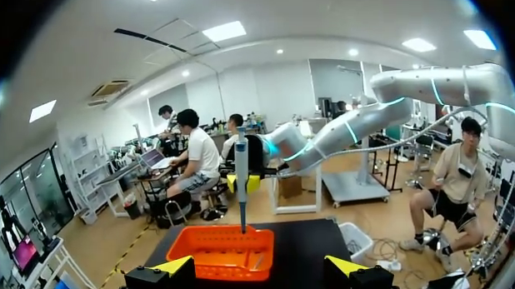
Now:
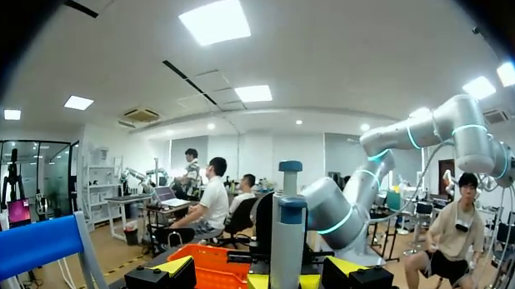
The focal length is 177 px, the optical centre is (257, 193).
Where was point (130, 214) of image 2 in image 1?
[126, 185]
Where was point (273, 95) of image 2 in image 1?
[247, 29]
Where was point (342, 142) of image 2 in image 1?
[329, 67]
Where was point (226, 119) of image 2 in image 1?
[200, 62]
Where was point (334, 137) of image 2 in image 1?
[320, 63]
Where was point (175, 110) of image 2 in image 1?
[143, 70]
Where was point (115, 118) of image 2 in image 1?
[84, 102]
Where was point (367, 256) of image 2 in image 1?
[370, 187]
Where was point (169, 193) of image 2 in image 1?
[157, 155]
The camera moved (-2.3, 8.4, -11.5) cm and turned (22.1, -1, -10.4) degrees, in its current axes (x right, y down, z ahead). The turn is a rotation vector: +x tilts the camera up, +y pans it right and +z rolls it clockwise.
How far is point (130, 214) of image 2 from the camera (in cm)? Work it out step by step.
In image 1: (126, 185)
Lens distortion: too large to triangulate
Estimated depth ≈ 395.2 cm
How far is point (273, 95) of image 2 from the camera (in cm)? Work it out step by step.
In image 1: (247, 29)
Lens distortion: too large to triangulate
Estimated depth ≈ 292.7 cm
